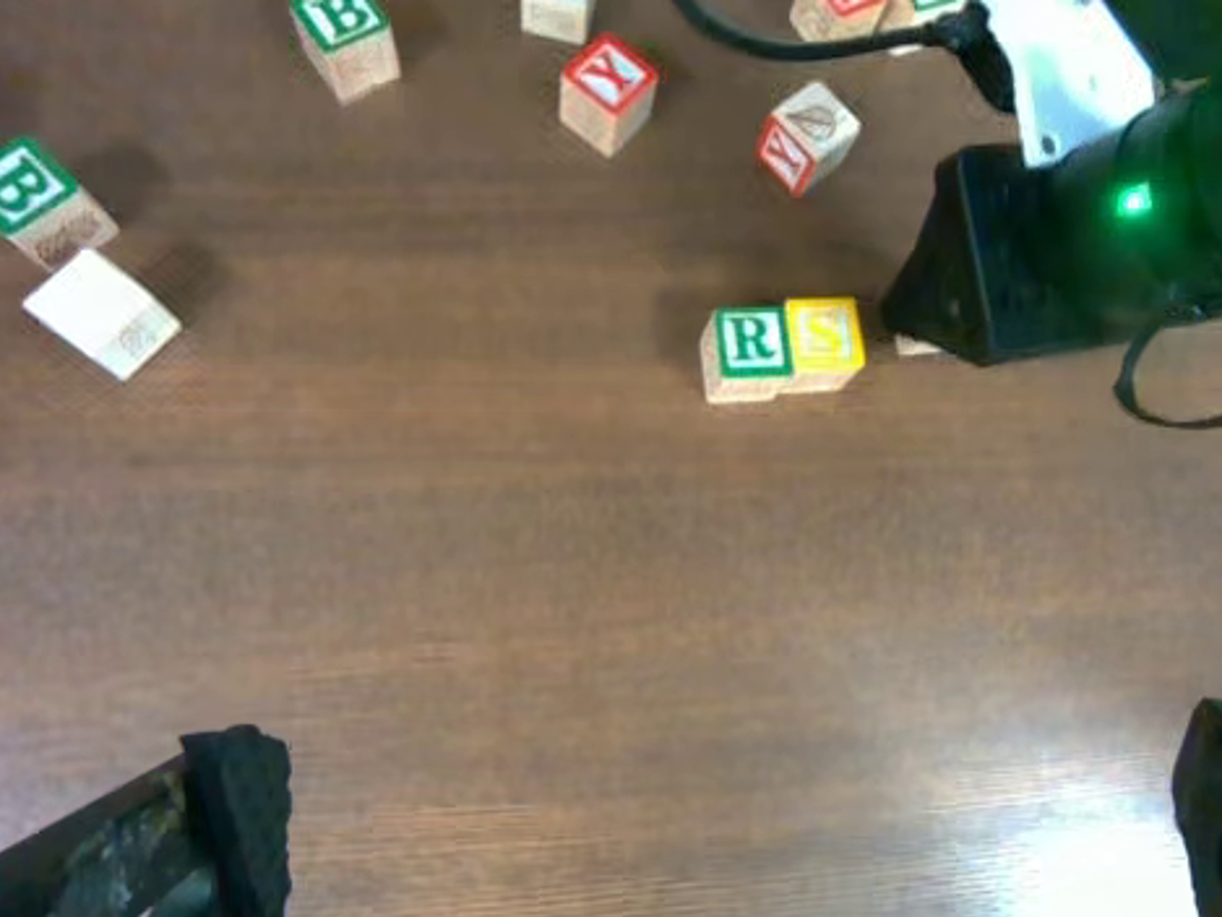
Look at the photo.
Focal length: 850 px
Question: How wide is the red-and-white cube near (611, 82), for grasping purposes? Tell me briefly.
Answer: Somewhere near 1.6 in.

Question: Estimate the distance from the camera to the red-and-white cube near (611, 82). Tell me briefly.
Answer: 13.9 in from the camera.

